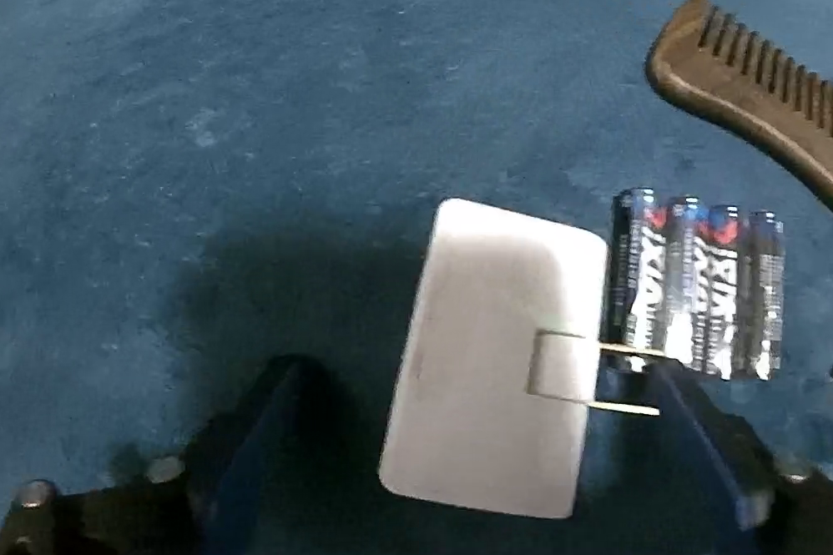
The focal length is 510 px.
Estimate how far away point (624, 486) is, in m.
0.11
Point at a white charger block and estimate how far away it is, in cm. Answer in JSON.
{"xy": [474, 436], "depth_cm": 9.5}
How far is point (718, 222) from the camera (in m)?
0.13
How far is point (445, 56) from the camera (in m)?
0.14
